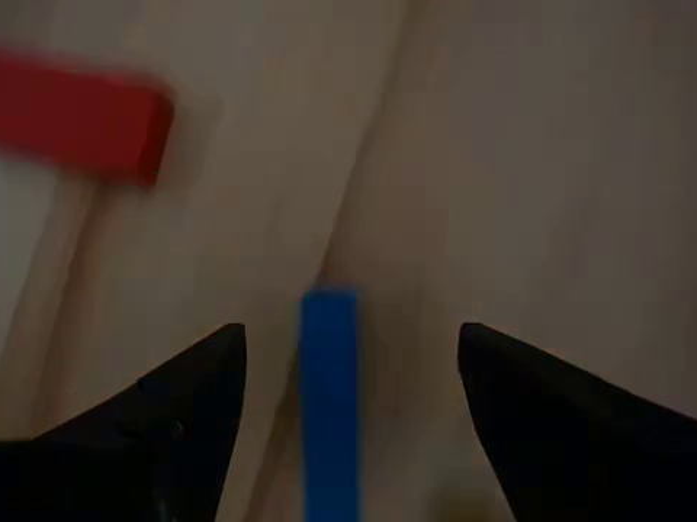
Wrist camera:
Give a pixel on a blue bar, and its distance along the optical axis in centimeters. It may not be in the frame, in which case answer missing. -> column 328, row 399, 14 cm
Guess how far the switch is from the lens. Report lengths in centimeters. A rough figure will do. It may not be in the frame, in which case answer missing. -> missing
